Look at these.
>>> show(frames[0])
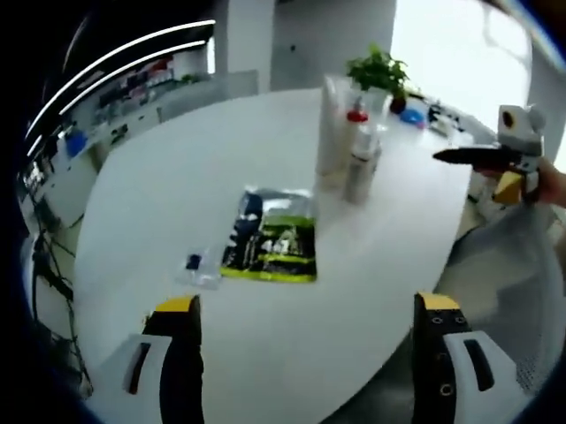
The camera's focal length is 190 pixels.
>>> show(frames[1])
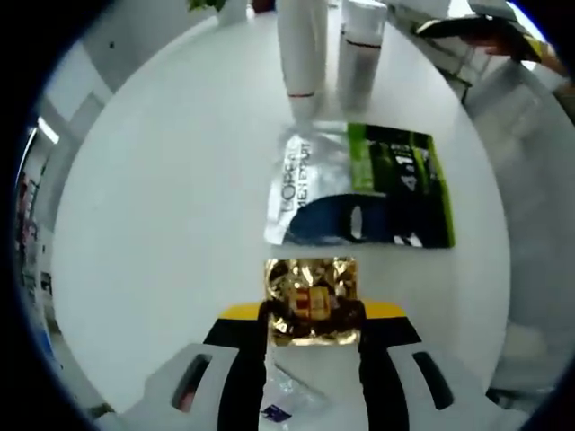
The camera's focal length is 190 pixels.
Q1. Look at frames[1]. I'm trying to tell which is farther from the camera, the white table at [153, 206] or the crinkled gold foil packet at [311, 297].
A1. The white table

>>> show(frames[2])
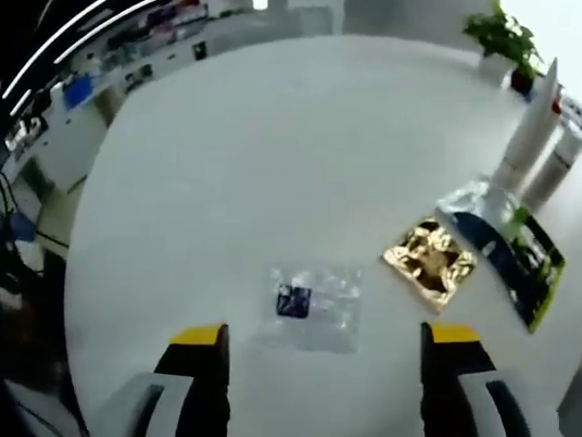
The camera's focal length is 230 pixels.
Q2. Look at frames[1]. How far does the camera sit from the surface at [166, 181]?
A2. 159 millimeters

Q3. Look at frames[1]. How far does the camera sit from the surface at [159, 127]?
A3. 190 millimeters

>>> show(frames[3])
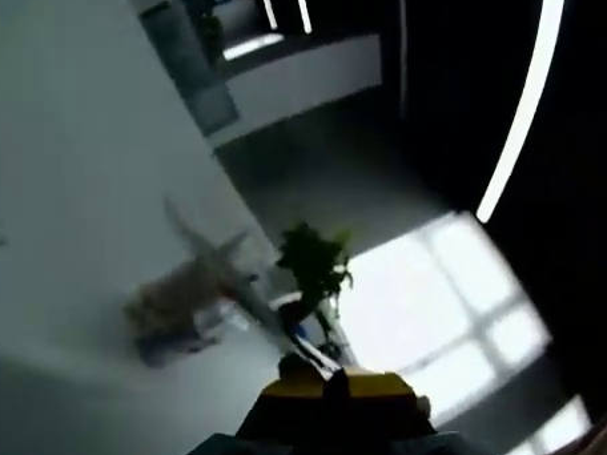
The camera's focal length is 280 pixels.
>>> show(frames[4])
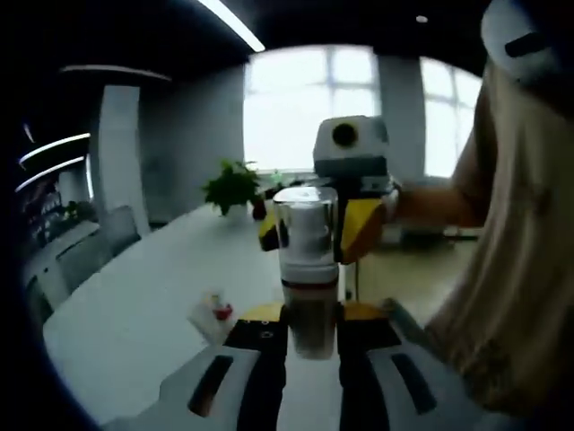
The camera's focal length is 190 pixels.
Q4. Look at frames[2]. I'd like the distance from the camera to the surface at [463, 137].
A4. 248 millimeters

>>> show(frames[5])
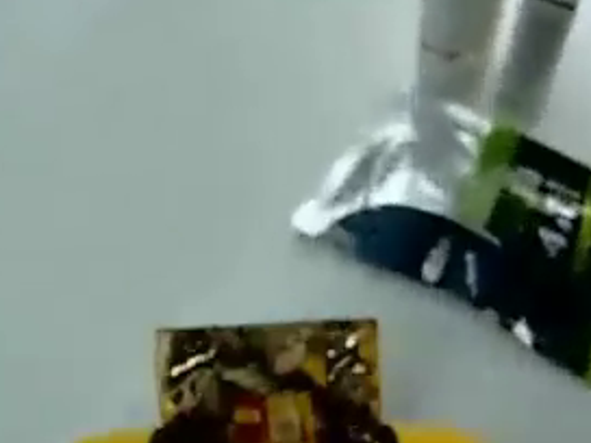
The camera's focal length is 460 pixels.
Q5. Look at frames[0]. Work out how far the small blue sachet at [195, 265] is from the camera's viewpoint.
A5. 206 millimeters

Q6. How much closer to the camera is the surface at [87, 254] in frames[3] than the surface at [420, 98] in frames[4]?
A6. 1457 millimeters

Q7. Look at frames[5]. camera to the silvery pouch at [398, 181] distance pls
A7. 222 millimeters

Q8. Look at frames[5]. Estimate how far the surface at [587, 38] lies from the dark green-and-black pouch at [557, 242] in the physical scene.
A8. 230 millimeters

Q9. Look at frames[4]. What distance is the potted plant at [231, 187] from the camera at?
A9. 959 millimeters

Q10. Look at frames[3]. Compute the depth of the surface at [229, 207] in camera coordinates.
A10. 1092 millimeters

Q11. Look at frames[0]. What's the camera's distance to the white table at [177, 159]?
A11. 388 millimeters

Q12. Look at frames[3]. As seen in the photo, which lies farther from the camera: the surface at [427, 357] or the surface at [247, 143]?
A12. The surface at [247, 143]

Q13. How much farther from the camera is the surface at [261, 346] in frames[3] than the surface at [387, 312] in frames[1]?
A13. 601 millimeters

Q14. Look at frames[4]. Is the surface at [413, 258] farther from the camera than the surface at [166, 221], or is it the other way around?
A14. The surface at [166, 221]

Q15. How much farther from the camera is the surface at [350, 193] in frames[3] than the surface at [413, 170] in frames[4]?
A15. 824 millimeters

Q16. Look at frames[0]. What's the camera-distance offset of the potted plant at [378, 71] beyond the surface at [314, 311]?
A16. 495 millimeters

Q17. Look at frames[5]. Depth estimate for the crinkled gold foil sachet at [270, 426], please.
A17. 120 millimeters

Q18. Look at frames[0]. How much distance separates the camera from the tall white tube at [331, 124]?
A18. 229 millimeters

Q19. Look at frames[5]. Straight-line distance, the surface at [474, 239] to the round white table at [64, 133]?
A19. 242 millimeters

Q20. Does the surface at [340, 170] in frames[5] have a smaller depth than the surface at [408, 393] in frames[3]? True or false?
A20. False

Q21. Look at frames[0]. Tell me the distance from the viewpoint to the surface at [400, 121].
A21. 721 millimeters

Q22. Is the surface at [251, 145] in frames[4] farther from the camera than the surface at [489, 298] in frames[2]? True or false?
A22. True

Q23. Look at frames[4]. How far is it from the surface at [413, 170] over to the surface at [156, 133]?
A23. 3822 millimeters

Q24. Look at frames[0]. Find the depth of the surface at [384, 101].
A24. 778 millimeters

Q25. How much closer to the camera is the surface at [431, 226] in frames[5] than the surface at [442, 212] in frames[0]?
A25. 89 millimeters

